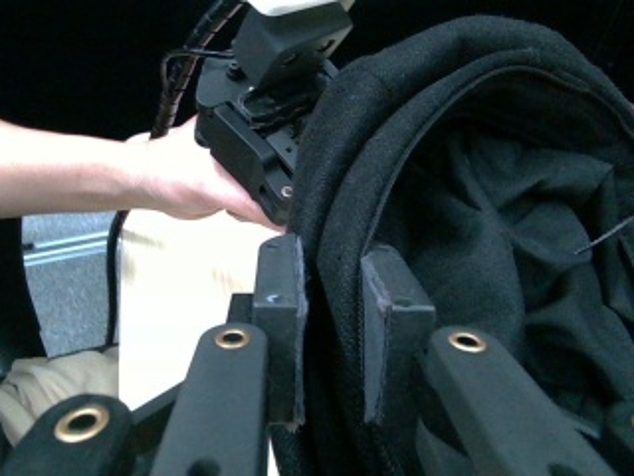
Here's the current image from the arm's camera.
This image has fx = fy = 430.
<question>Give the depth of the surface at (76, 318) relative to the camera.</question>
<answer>111.8 cm</answer>
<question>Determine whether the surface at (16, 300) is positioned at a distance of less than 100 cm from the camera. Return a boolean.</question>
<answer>true</answer>
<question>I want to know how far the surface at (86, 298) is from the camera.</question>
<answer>116.1 cm</answer>
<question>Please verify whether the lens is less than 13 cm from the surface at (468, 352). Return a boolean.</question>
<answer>true</answer>
